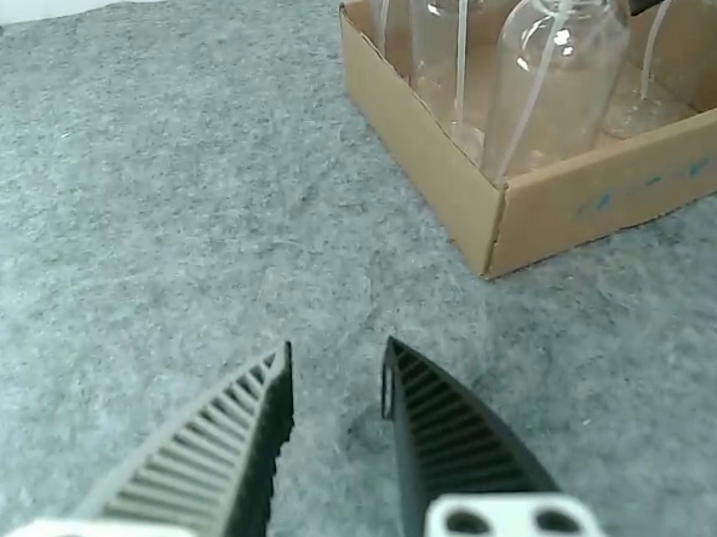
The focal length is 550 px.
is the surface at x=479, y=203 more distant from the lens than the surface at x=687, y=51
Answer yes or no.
No.
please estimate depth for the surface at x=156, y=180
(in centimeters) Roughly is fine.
29
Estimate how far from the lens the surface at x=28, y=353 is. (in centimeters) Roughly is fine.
23
